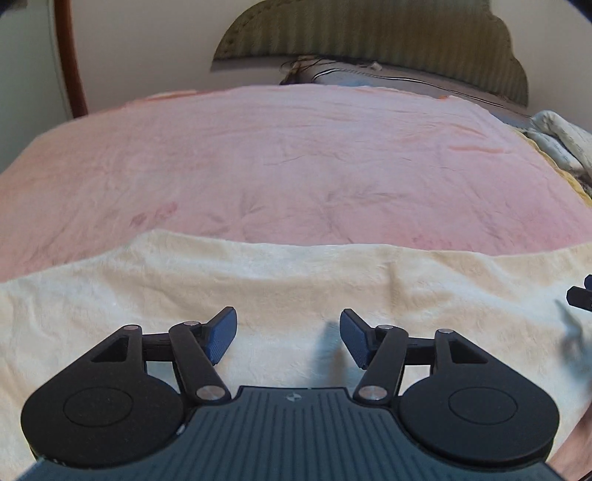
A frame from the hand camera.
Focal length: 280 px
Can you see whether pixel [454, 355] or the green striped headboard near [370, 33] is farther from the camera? the green striped headboard near [370, 33]
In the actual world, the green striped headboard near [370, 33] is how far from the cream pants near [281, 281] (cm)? 142.0 centimetres
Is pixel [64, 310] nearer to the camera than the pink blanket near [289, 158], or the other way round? pixel [64, 310]
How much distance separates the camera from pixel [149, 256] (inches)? 7.0 inches
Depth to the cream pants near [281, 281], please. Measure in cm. 16.9 centimetres
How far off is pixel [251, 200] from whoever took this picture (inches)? 10.4 inches
